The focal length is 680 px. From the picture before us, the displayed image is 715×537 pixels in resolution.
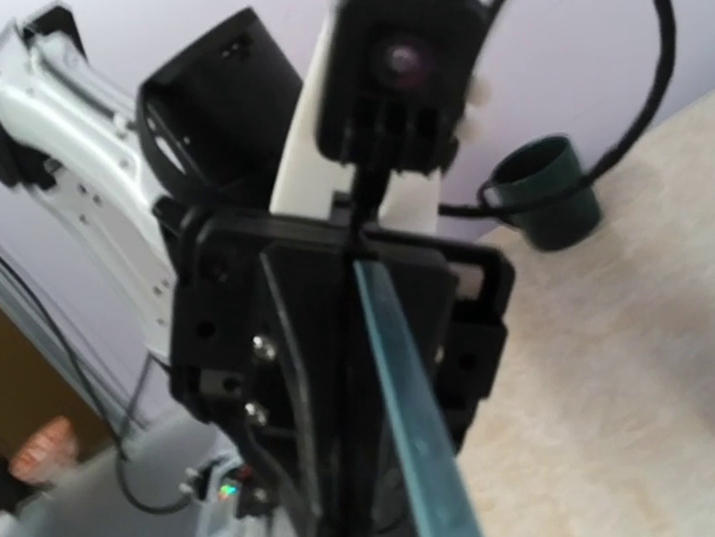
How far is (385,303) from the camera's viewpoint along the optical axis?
14.2cm

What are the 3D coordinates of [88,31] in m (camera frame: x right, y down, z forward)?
(-0.297, -0.261, 0.699)

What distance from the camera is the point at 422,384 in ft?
0.35

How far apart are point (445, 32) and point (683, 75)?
29.40 inches

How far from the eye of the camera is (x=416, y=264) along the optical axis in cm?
17.8

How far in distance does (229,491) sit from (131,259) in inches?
10.25

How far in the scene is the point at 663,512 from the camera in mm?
351

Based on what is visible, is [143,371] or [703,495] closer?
[703,495]

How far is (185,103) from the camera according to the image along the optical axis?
0.792ft

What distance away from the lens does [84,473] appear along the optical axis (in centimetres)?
88.8

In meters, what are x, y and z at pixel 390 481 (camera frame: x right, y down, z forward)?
(0.006, 0.041, 0.126)

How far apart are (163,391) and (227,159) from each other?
2.267 feet

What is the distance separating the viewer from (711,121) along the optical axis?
2.200 ft

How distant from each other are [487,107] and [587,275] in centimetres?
26.9

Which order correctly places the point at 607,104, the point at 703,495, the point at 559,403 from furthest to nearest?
the point at 607,104
the point at 559,403
the point at 703,495

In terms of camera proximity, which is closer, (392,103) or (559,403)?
(392,103)

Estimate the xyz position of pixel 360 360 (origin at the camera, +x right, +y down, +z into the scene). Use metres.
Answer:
(0.001, 0.020, 0.149)

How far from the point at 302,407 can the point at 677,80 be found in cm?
78.6

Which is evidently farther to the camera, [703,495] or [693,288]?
[693,288]

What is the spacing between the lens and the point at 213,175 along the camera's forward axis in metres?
0.25

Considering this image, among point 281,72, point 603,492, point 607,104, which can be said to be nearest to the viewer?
point 281,72

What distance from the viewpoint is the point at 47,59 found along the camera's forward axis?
39.0 centimetres

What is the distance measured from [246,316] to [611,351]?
0.37m
